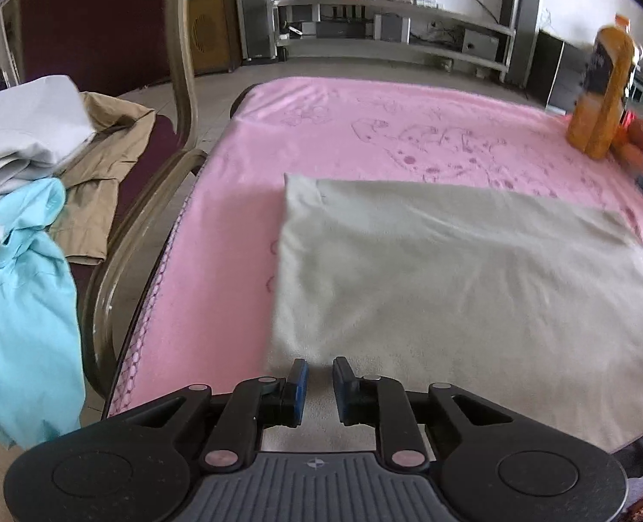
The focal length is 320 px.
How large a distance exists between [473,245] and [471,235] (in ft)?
0.04

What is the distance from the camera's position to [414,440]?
0.197ft

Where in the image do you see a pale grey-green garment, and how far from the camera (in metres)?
(451,282), 0.199 metres

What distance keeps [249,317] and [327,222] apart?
0.09 metres

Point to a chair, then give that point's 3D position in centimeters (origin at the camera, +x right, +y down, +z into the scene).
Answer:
[138, 227], at (-15.3, -3.1, 23.7)

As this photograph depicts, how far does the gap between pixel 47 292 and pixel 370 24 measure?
2321 millimetres

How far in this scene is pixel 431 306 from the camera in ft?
0.61

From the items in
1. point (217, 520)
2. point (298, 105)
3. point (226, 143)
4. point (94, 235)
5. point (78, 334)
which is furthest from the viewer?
point (298, 105)

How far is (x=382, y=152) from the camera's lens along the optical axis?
1.080 ft

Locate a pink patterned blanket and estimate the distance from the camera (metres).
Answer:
(357, 129), 0.367 metres

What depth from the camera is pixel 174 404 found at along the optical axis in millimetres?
76

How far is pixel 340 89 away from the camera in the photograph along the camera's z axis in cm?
46.6

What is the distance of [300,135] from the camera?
0.36 m

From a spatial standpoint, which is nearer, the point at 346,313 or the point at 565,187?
the point at 346,313

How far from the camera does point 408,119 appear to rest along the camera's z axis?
0.39 m

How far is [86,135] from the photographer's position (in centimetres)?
17.9

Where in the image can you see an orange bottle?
(602, 89)

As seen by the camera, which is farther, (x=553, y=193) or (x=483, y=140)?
(x=483, y=140)

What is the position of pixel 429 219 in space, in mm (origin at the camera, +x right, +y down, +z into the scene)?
(86, -34, 244)

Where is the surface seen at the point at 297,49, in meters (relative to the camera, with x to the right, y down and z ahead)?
(-0.166, -1.543, 1.943)

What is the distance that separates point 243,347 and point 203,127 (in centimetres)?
132.4
